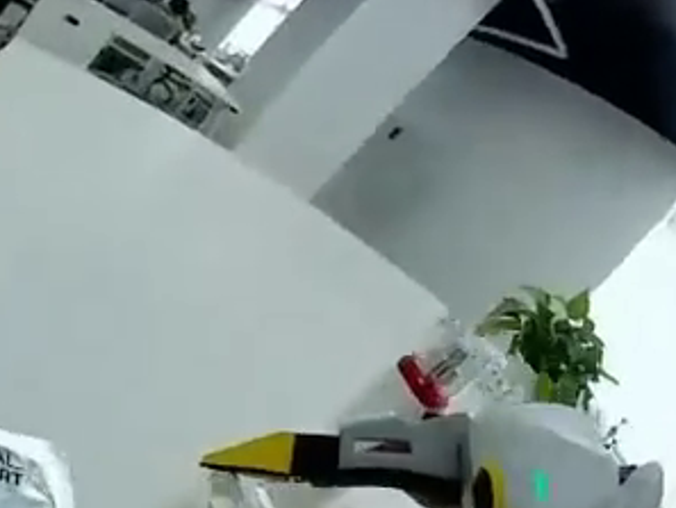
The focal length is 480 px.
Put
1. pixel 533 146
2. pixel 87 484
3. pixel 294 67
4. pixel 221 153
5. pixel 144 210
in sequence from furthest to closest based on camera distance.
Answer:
1. pixel 533 146
2. pixel 294 67
3. pixel 221 153
4. pixel 144 210
5. pixel 87 484

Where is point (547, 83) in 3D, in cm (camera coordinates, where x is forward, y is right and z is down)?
(313.3, 155.3, -129.1)

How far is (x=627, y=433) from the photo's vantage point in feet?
6.643

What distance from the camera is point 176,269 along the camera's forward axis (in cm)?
45.0

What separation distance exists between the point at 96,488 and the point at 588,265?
9.039ft

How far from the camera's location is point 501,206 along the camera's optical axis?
2959 millimetres

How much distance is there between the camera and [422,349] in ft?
0.968

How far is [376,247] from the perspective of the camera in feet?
11.202

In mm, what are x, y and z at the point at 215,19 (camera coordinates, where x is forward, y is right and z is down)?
(5575, -1420, -3110)

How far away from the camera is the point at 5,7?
2575 mm

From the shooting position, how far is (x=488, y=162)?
315.5 cm

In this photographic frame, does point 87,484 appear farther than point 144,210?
No

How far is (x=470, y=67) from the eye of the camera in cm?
361.5

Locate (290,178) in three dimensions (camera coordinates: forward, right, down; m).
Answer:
(3.024, -0.291, -0.480)

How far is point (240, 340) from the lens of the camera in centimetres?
43.3

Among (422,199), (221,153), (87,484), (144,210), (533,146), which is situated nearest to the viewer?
(87,484)

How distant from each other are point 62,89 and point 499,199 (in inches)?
108.71

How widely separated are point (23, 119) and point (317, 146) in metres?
2.563

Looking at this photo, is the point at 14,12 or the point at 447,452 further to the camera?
the point at 14,12

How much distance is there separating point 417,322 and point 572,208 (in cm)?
203.2

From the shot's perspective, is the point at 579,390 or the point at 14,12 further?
the point at 14,12

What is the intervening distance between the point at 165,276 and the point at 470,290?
103.34 inches

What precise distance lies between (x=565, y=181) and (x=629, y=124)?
2.107 feet
